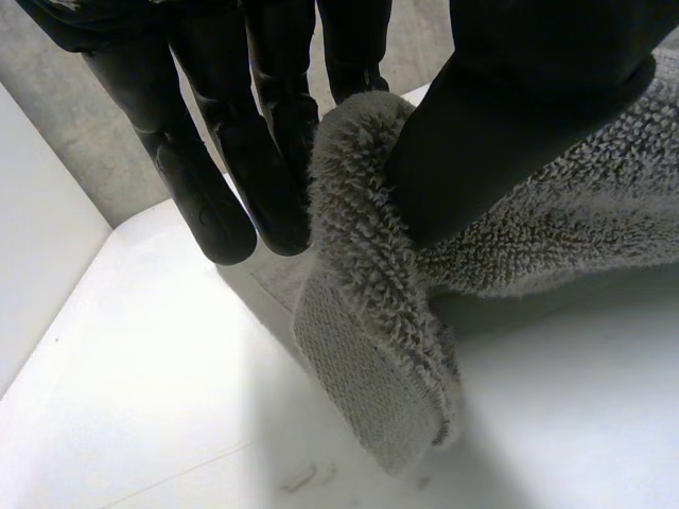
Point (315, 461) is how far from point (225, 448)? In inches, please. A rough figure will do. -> Around 2in
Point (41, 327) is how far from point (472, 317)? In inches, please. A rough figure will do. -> Around 17in
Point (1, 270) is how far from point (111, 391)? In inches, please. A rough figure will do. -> Around 9in
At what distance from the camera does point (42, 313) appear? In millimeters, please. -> Around 437mm
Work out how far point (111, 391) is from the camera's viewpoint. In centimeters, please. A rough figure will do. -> Around 29cm
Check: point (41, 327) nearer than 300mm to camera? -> No
